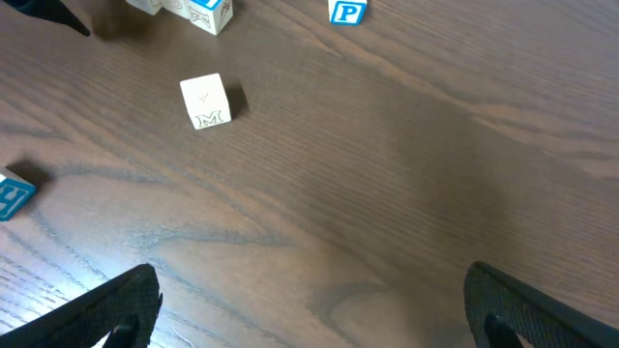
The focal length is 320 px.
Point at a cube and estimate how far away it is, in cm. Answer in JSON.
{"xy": [211, 14], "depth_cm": 26.5}
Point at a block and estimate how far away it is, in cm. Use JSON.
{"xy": [203, 90], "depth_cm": 23.9}
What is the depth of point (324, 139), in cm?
27.4
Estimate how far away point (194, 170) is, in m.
0.249
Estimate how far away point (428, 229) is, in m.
0.263
